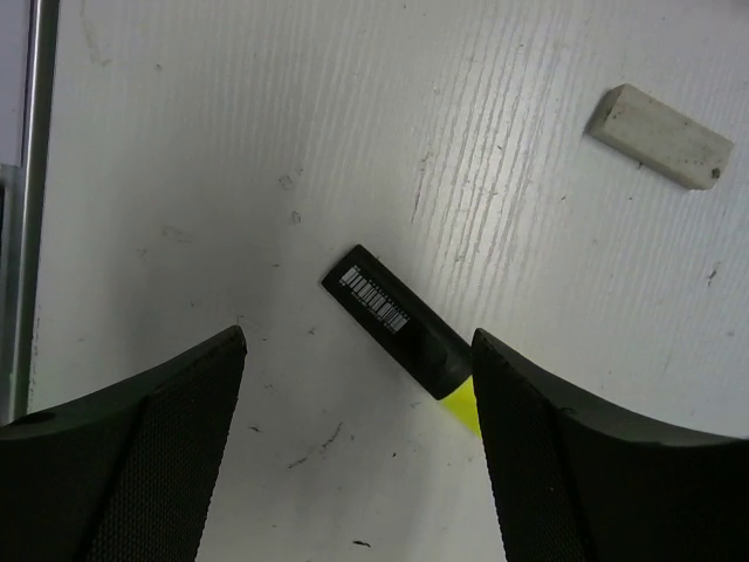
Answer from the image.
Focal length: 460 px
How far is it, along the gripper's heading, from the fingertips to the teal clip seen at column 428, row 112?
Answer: no teal clip visible
